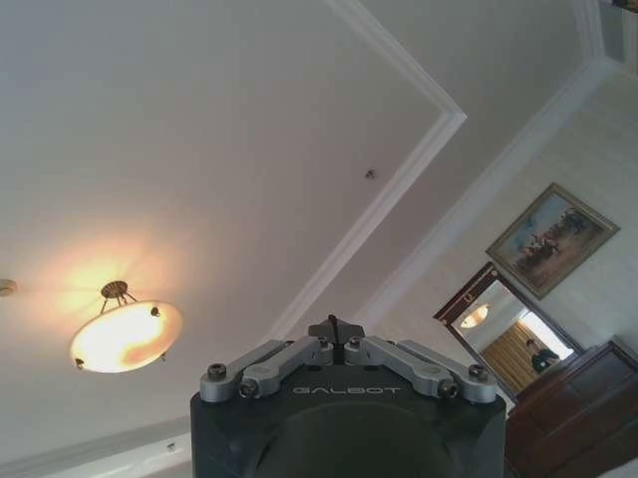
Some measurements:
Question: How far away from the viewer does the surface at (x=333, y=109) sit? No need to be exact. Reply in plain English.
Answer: Somewhere near 7 ft.

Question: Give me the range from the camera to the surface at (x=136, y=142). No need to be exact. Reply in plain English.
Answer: It's 6 ft away.

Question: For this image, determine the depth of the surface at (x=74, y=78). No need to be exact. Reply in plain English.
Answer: That's 5 ft.

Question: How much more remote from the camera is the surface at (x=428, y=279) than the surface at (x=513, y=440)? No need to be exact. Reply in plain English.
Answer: By about 4 ft.

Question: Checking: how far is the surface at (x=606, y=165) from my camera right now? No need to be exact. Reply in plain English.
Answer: The camera is 10 ft from the surface at (x=606, y=165).

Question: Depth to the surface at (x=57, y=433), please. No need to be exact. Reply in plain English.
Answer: Estimated at 10 ft.

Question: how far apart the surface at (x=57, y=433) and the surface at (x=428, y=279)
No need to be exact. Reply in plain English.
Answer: That's roughly 11 ft.

